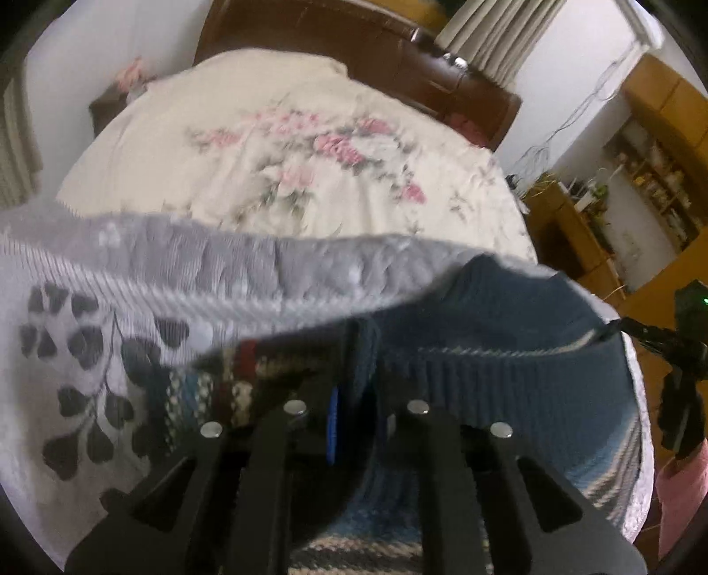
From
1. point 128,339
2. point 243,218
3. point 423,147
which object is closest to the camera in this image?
point 128,339

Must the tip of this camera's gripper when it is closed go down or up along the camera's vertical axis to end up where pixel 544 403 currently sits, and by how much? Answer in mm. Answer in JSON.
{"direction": "down", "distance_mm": 31}

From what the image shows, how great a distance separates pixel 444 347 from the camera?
5.45 inches

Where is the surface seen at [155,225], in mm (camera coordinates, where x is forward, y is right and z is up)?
(144, -136, 45)

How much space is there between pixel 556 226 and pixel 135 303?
2.354 metres

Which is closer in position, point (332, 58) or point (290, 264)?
point (290, 264)

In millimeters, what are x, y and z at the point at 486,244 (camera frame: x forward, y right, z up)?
(791, 418, 151)

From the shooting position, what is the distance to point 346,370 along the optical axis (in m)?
0.105

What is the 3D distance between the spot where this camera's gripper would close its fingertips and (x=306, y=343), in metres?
0.027

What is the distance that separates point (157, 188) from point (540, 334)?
1.804 ft

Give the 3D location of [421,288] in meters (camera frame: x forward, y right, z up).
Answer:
(0.169, 0.042, 0.002)

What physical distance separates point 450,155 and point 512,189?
1.028 meters

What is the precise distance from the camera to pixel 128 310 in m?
0.116

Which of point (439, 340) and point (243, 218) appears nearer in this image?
point (439, 340)

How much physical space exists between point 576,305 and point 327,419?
238mm

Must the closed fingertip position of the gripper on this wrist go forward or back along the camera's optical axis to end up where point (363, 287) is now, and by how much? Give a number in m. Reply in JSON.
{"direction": "forward", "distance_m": 0.034}

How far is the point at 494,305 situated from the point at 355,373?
107 millimetres

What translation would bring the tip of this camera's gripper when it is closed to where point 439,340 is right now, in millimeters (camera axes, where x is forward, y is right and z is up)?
(10, 46, 8)

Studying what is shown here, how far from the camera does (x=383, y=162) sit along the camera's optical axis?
0.672 meters

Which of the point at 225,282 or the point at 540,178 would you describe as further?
the point at 540,178

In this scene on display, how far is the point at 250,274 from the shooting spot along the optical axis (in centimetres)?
15.1

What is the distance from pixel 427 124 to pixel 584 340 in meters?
1.230

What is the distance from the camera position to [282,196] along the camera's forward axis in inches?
19.11

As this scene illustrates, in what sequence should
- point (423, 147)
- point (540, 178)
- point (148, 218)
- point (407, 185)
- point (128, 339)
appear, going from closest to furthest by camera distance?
point (128, 339) < point (148, 218) < point (407, 185) < point (423, 147) < point (540, 178)

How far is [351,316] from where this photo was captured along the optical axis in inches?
5.99

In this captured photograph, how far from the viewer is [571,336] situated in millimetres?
163

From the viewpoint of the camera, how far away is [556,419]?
0.375ft
